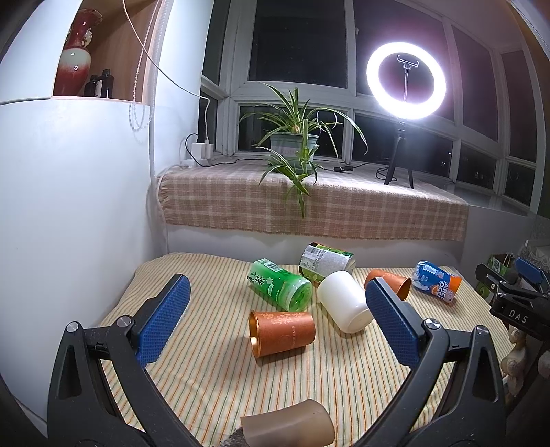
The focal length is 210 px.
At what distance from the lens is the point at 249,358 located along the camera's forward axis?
0.253 m

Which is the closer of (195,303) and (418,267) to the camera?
(195,303)

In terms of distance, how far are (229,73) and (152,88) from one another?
754mm

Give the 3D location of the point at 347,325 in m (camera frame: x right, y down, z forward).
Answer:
(0.110, 0.166, 0.281)

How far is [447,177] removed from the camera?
1.158 meters

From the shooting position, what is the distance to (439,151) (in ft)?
3.646

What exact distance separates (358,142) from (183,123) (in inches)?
38.37

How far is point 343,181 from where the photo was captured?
1.715ft

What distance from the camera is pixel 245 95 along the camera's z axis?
3.476 feet

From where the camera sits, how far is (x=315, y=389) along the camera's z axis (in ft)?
0.670

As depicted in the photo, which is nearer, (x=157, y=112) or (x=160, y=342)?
(x=160, y=342)

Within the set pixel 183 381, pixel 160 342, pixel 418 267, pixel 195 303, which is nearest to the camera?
pixel 160 342

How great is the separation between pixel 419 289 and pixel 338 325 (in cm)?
26.2

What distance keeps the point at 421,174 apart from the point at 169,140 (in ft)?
4.740

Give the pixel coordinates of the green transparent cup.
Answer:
(280, 285)

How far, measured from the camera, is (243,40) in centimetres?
92.5

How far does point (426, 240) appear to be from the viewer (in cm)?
50.7

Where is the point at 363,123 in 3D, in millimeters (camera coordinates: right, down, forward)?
(532, -567, 1106)
